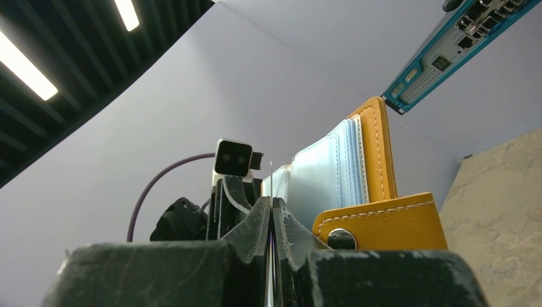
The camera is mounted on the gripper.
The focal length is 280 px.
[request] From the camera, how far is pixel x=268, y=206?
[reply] approx. 124mm
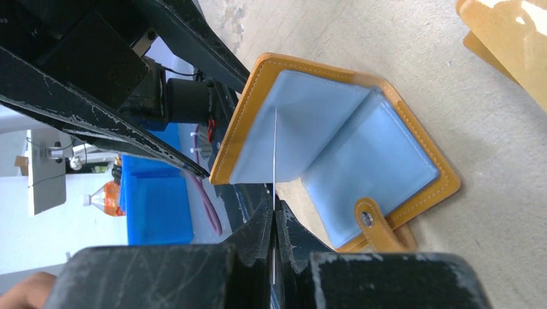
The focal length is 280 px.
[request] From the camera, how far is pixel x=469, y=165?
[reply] approx. 133mm
